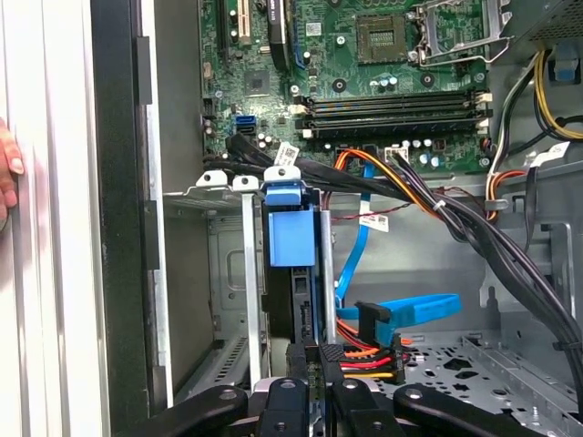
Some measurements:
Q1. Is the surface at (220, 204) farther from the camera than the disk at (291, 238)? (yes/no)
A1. Yes

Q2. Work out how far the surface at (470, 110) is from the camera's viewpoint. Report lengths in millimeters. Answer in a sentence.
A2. The camera is separated from the surface at (470, 110) by 294 mm.

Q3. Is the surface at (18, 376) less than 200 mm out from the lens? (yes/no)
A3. No

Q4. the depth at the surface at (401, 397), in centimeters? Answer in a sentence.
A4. The surface at (401, 397) is at a depth of 10.2 cm.

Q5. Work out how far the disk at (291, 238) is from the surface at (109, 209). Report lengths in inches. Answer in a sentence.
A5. The distance of the disk at (291, 238) from the surface at (109, 209) is about 3.3 in.

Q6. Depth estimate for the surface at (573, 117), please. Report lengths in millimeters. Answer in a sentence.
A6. From the lens, the surface at (573, 117) is about 307 mm away.

